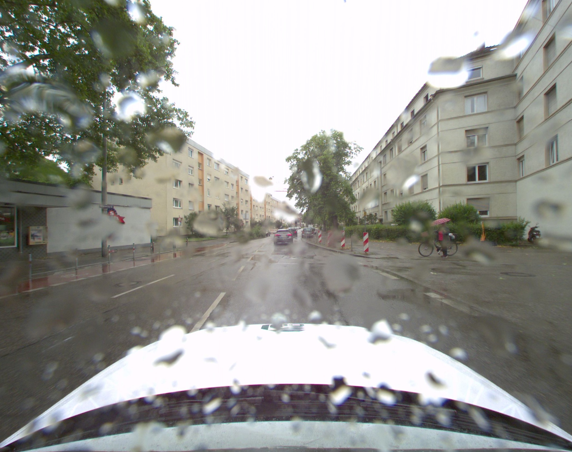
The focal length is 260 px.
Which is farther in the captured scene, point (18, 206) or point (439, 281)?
point (18, 206)

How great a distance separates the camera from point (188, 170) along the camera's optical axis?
134ft

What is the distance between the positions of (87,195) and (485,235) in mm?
25919

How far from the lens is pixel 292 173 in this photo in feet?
133

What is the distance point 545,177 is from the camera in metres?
17.5

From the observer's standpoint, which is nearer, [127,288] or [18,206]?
[127,288]

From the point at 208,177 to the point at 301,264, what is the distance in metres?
31.9

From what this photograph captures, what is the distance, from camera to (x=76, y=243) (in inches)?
672

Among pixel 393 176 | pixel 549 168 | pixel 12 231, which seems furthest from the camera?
pixel 393 176

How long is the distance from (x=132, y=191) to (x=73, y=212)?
20764 mm

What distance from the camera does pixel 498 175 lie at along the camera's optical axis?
889 inches

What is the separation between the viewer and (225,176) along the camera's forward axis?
181 feet

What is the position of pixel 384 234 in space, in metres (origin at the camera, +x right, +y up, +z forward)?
(8.52, -0.76, 23.26)

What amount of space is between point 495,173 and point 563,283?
2067 cm

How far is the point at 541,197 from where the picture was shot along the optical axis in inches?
712

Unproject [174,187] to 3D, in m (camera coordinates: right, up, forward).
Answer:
(-16.07, 5.46, 37.23)

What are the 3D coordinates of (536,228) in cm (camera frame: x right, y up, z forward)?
(1629, -19, 1758)

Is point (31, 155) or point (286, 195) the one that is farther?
point (286, 195)

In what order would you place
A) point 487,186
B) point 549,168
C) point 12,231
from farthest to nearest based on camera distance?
point 487,186, point 549,168, point 12,231

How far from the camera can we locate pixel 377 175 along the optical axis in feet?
157

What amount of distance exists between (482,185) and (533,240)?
692 centimetres

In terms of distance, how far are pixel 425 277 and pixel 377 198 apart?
43.2 metres

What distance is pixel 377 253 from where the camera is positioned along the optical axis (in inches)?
541
